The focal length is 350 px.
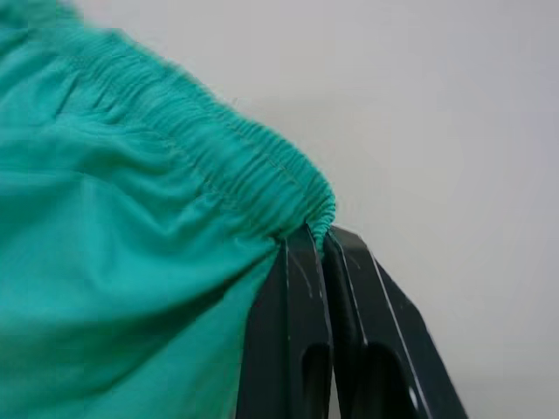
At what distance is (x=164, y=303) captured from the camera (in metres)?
0.086

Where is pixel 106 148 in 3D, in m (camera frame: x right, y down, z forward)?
(-0.050, -0.017, 0.099)

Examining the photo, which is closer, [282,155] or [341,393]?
[341,393]

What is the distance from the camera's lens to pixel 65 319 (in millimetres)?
91

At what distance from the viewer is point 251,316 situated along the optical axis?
0.211ft

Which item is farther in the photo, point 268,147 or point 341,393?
point 268,147

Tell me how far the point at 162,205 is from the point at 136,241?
12 millimetres

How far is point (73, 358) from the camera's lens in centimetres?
9.0

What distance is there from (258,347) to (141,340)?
0.044 metres

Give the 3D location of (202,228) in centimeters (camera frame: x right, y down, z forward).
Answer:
(-2.1, 0.5, 9.2)

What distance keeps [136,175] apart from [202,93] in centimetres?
3.0

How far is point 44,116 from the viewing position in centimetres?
11.1

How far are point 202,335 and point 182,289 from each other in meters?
0.012

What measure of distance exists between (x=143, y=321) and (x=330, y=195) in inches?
2.24

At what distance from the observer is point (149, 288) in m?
0.087

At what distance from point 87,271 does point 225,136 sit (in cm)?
5.1

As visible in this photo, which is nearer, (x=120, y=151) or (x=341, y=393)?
(x=341, y=393)

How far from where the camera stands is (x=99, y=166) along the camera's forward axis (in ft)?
0.327

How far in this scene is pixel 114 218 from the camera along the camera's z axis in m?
0.096

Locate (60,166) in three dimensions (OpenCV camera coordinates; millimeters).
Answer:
(-67, -13, 104)

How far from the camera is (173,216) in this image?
94mm
